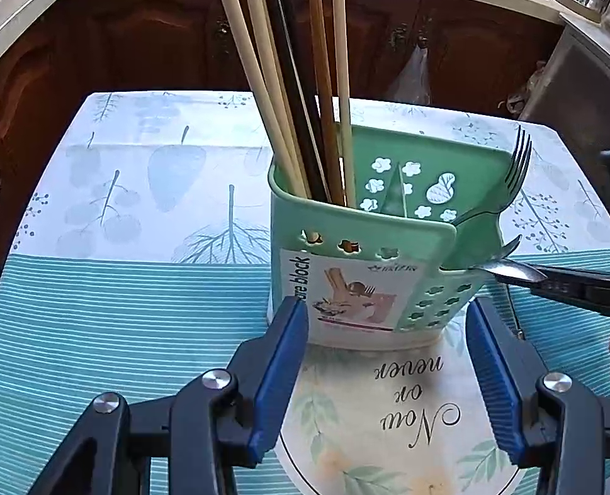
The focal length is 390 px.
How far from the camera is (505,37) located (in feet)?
2.36

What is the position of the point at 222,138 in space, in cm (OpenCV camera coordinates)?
(-8.9, -11.2, 39.0)

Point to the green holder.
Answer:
(378, 268)

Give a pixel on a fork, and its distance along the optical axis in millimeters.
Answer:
[513, 167], 204 millimeters

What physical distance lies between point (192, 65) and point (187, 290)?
1.962 ft

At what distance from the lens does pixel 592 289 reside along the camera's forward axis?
0.19 meters

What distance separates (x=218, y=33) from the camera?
66.0cm

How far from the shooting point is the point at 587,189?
1.343 feet

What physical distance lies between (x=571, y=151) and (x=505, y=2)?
15.12 inches

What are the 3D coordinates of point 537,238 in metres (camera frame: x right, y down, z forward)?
(0.238, -0.006, 0.349)

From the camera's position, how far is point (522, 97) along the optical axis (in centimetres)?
84.6

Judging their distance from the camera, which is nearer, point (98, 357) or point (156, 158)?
point (98, 357)

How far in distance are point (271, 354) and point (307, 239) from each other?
83mm

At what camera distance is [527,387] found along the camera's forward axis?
0.254 feet

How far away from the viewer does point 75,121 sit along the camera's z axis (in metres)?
0.39

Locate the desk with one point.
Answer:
(133, 305)

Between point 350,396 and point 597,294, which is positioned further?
point 350,396

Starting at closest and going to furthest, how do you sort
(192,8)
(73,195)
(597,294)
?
(597,294)
(73,195)
(192,8)

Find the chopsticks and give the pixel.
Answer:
(290,54)

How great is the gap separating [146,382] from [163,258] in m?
0.10

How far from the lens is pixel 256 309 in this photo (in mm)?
284
